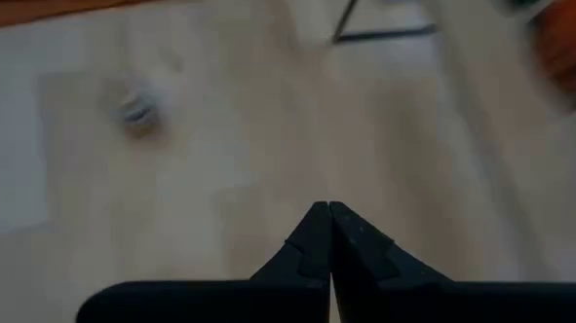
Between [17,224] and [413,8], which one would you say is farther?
[413,8]

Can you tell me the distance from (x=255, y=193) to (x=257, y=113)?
8.1 centimetres

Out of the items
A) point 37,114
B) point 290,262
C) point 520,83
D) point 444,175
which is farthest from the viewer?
point 520,83

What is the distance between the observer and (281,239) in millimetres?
288

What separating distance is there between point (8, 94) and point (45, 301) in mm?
181

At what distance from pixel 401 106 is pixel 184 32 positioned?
24.7 cm

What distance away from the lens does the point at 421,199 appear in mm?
323

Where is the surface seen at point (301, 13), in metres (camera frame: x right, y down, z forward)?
(0.016, -0.172, 0.363)

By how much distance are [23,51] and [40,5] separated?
0.164 feet

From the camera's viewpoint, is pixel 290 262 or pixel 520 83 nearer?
pixel 290 262

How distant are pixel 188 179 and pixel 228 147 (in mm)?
47

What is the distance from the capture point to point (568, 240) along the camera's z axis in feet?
1.114

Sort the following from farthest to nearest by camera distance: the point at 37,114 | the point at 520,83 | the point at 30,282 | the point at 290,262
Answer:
the point at 520,83, the point at 37,114, the point at 30,282, the point at 290,262

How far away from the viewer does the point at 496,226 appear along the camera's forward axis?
32.9 cm

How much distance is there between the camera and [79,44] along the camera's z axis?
30.9 centimetres

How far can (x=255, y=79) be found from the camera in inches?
12.99

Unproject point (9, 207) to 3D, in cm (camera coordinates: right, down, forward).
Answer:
(-22.5, 3.7, 26.0)

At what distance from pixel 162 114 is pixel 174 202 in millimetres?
86

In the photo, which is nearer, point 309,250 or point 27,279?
point 309,250

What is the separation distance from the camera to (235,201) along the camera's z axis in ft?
0.955

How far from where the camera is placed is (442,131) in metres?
0.351

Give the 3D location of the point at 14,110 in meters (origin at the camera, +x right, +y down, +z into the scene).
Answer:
(-0.239, -0.045, 0.282)

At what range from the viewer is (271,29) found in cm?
35.0
